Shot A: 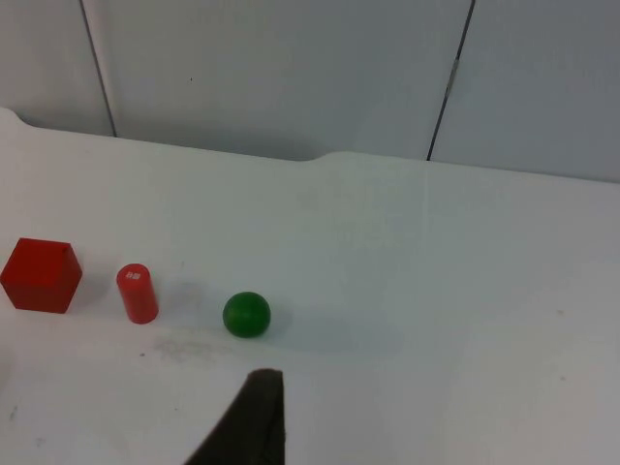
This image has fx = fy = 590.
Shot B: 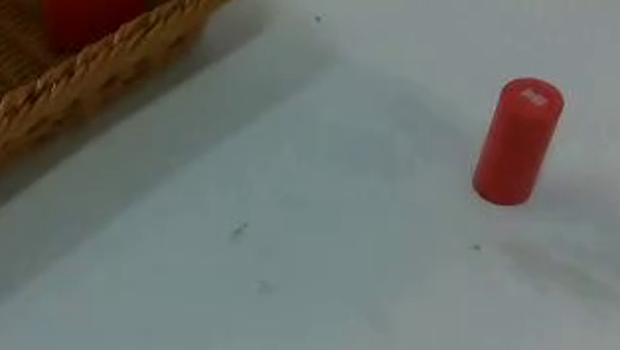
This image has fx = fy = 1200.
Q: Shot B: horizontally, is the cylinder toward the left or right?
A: right
